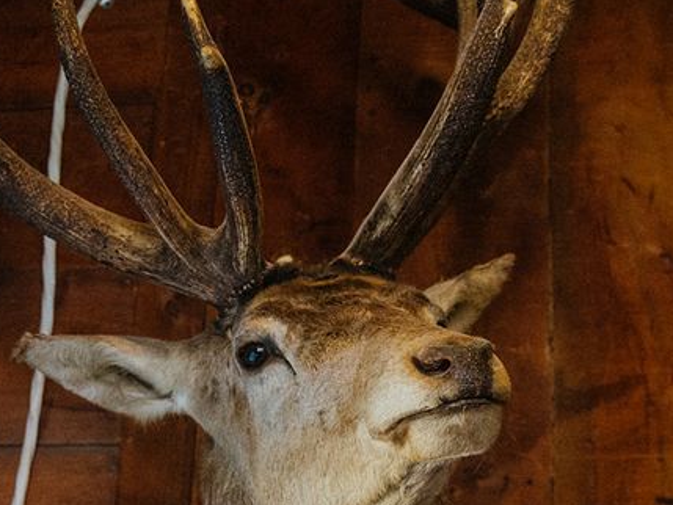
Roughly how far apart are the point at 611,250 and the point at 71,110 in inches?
50.6

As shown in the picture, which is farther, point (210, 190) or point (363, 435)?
point (210, 190)

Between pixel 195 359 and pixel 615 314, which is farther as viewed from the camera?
pixel 615 314

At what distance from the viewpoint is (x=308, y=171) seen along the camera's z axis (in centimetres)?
408

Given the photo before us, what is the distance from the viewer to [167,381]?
10.5ft

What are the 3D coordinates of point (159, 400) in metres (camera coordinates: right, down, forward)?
(-0.31, 0.26, 3.24)

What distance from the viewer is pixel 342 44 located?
426 centimetres

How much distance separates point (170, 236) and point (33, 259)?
1.04 meters

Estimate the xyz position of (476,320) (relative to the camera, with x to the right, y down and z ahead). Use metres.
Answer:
(0.26, 0.13, 3.50)

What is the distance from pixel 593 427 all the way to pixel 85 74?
1.28 m

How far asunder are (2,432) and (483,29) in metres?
1.45

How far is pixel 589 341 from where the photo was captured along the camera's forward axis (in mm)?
3791

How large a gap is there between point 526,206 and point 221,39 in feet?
2.79

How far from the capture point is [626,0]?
13.9 ft

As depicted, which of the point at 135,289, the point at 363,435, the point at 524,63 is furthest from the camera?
the point at 135,289

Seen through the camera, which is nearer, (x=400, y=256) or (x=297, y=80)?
(x=400, y=256)

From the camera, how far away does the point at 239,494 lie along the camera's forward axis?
3.06 meters

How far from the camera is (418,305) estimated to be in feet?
9.67

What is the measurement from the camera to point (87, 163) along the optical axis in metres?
4.16

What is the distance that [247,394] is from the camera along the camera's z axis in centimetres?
301

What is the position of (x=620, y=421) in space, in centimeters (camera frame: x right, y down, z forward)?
(57, 34, 369)

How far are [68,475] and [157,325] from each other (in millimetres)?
372

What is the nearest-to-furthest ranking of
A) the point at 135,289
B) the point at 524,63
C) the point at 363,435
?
the point at 363,435, the point at 524,63, the point at 135,289
